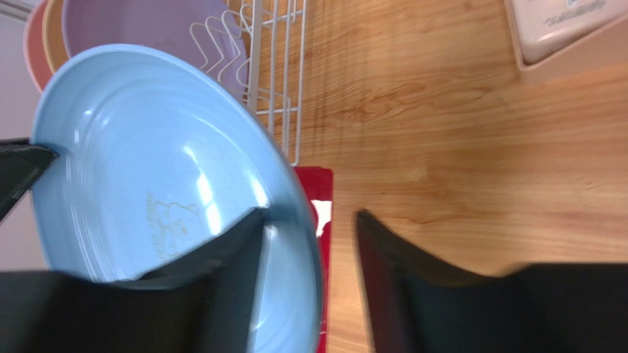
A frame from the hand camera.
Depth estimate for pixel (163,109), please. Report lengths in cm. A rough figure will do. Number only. 16
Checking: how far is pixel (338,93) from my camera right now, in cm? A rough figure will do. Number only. 35
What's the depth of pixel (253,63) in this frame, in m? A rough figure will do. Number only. 0.27
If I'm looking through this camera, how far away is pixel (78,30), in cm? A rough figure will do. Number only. 31
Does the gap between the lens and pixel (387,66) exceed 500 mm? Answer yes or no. no
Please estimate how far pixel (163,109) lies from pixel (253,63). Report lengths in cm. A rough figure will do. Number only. 13
